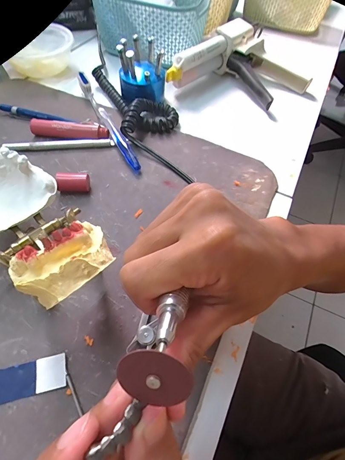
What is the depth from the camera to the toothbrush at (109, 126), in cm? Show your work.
Opposite edges: (77, 74), (140, 173)
Actual span parallel to the image plane ≈ 14.0 cm
Span in the image = √((140 - 77)² + (173 - 74)²) = 117 px
Focal length ≈ 280 px
Distance = focal length · actual span / span in the image = 280 · 14.0 / 117 = 33.5 cm
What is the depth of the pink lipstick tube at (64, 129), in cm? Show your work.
Opposite edges: (29, 127), (109, 134)
Actual span parallel to the image plane ≈ 9.1 cm
Span in the image = √((109 - 29)² + (134 - 127)²) = 80 px
Distance = focal length · actual span / span in the image = 280 · 9.1 / 80 = 31.9 cm
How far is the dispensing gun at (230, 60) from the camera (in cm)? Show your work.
Opposite edges: (177, 53), (309, 85)
Actual span parallel to the image plane ≈ 19.0 cm
Span in the image = √((309 - 177)² + (85 - 53)²) = 136 px
Distance = focal length · actual span / span in the image = 280 · 19.0 / 136 = 39.1 cm
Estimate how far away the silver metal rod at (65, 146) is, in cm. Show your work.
Opposite edges: (4, 147), (113, 142)
Actual span parallel to the image plane ≈ 12.3 cm
Span in the image = √((113 - 4)² + (147 - 142)²) = 109 px
Distance = focal length · actual span / span in the image = 280 · 12.3 / 109 = 31.6 cm
